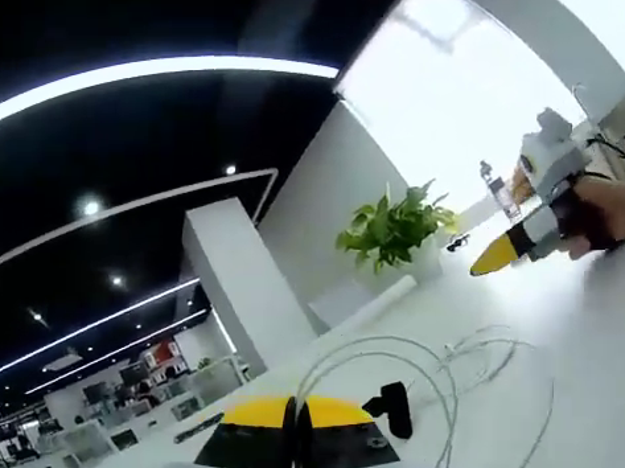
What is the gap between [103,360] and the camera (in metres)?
3.730

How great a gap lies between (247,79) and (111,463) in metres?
2.676

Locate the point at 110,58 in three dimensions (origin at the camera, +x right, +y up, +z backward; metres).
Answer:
(-1.335, 1.281, -1.262)

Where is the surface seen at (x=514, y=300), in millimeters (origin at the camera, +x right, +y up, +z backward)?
(257, -74, -277)

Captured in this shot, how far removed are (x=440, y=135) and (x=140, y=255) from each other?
3.873m

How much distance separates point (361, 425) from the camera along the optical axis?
0.076 meters

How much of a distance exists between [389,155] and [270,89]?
129.5 cm

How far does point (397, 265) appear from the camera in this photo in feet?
3.144

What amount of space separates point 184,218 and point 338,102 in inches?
89.08

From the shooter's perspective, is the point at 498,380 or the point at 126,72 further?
the point at 126,72

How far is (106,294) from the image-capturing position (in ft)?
11.241

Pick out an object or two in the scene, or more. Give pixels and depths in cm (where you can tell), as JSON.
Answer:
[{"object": "wired earphones", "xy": [436, 374]}, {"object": "tabletop", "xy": [608, 368]}, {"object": "black Velcro strap", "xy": [394, 411], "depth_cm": 18.9}]

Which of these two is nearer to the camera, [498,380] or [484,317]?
[498,380]

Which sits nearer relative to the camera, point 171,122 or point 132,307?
point 171,122

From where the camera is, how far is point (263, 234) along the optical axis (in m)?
4.229

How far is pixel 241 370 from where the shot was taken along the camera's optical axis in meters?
2.069

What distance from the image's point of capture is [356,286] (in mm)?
1745

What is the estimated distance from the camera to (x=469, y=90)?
1.822 metres
